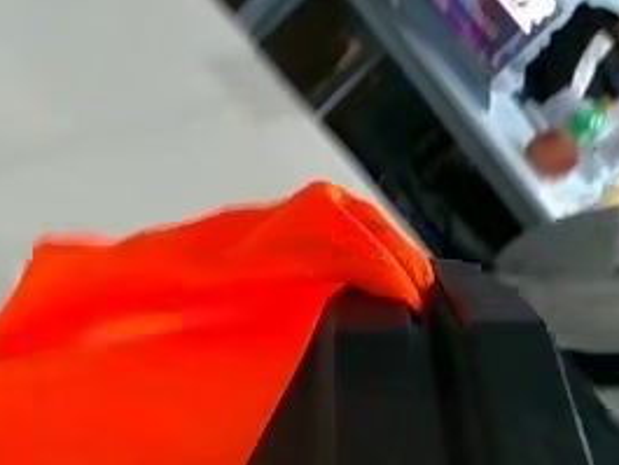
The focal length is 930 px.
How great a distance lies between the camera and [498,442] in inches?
2.57

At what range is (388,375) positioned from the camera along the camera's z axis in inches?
2.91

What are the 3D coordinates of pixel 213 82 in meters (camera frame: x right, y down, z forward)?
(-0.061, -0.096, 0.594)

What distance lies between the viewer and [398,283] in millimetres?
91

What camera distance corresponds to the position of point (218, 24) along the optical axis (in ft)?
2.183

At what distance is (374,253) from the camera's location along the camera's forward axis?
9.5 centimetres

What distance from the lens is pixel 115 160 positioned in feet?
1.416

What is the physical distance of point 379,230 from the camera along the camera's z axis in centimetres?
9.7

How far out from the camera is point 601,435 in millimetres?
68

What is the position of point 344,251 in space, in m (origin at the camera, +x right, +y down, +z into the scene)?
(0.004, 0.002, 0.097)

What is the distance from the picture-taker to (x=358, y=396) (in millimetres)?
71
